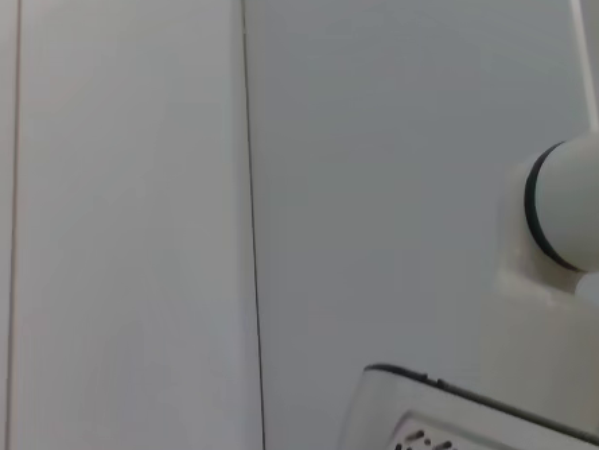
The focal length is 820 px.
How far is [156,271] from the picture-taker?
76.7 centimetres

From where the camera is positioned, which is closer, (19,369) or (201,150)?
(19,369)

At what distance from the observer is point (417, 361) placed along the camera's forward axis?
85.3 centimetres

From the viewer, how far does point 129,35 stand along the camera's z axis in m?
0.793

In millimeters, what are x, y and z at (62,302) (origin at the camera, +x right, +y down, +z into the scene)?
(-184, 60, 639)

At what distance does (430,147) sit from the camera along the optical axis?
2.940 feet

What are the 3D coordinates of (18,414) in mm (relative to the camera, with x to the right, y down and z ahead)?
(-197, 133, 577)

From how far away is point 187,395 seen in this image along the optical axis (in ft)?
2.559

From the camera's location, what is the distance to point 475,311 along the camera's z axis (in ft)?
2.757

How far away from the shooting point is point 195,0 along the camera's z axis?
92.6 centimetres

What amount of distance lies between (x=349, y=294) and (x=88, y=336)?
0.330 m

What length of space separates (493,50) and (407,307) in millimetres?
292

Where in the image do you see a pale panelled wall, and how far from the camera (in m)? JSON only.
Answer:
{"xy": [148, 174], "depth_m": 0.781}

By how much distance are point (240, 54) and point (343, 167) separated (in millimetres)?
201

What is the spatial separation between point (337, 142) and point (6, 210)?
0.438 metres

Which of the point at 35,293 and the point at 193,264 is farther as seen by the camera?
the point at 193,264

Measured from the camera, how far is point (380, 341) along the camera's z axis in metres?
0.875
